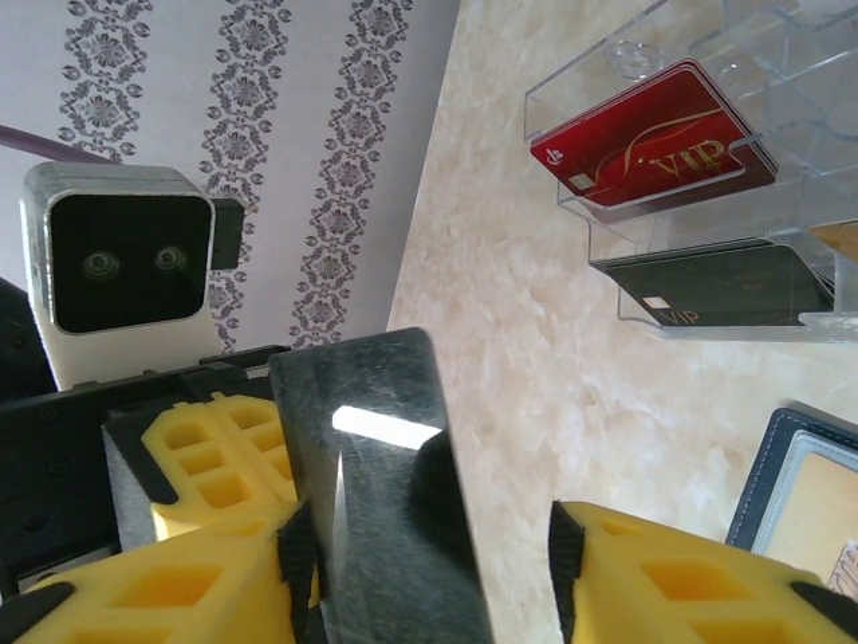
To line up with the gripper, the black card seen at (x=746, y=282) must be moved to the left in this image.
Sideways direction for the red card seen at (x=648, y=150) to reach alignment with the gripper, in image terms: left.
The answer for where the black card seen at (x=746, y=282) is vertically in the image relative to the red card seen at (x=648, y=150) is down.
